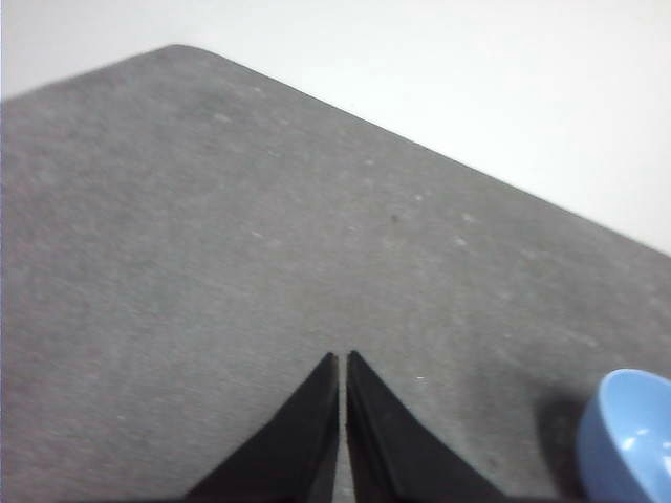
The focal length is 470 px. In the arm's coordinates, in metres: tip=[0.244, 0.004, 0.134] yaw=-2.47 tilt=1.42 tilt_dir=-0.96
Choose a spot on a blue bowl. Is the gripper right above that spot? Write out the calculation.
Blue bowl: pixel (625, 423)
Going straight down, the gripper lands: below the picture
Gap right in the picture: about 0.236 m
Gap up in the picture: about 0.124 m
Picture right, in the arm's axes = (cos(yaw), sin(yaw)) = (cos(-2.47), sin(-2.47)) = (-0.783, -0.622)
Picture up, in the arm's axes = (-sin(yaw), cos(yaw)) = (0.622, -0.783)
Move = gap right * picture right + gap up * picture up = 0.236 * (-0.783, -0.622) + 0.124 * (0.622, -0.783) = (-0.108, -0.244) m
New position = tip + move = (0.244, 0.004) + (-0.108, -0.244) = (0.136, -0.240) m
Length of the move = sqrt((-0.108)^2 + (-0.244)^2) = 0.267 m
Lined up (within 0.02 m)? 0.267 >= 0.02, so no
